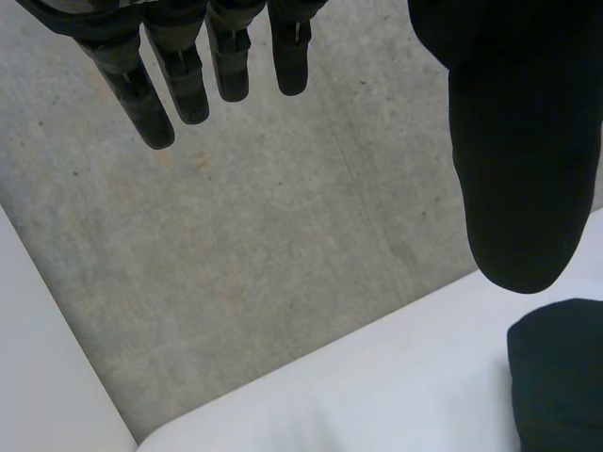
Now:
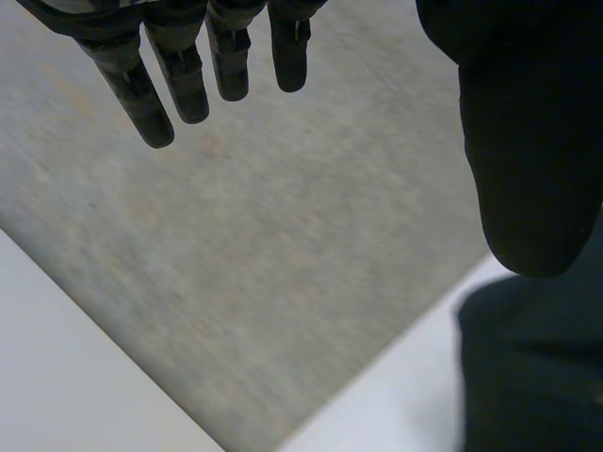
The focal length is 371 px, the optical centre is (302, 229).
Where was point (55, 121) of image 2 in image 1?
[68, 89]
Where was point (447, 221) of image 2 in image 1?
[356, 286]
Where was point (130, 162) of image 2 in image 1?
[125, 151]
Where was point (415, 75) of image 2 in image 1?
[373, 173]
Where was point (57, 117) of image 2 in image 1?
[72, 87]
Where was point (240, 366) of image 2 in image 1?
[158, 348]
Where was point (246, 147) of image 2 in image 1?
[228, 177]
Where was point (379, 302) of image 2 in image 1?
[286, 330]
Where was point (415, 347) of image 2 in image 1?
[301, 372]
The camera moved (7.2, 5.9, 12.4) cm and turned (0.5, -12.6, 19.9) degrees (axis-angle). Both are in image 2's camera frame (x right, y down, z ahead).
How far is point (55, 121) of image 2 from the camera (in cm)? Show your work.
Match in image 1: (68, 89)
Lens distortion: small
With the camera's turn undone = (68, 89) rotated by (-0.5, 12.6, -19.9) degrees = (141, 173)
Disparity in x = 141 - 55 = 86 px
Pixels from centre = 141 - 302 = -161 px
Depth = (focal length * move right - pixels from centre * move ahead) / disparity = (371 * 7.2 - (-161) * 12.4) / 86 = (2671.2 - (-1996.4)) / 86 = 4667.6 / 86 = 54.3 cm
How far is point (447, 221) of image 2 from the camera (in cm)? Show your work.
Match in image 1: (356, 286)
Lens distortion: small
With the camera's turn undone = (356, 286) rotated by (-0.5, 12.6, -19.9) degrees = (460, 255)
Disparity in y = 255 - 221 = 34 px
Pixels from centre = 255 - 229 = 26 px
Depth = (focal length * move down - pixels from centre * move ahead) / disparity = (371 * 5.9 - 26 * 12.4) / 34 = (2188.9 - 322.4) / 34 = 1866.5 / 34 = 54.9 cm
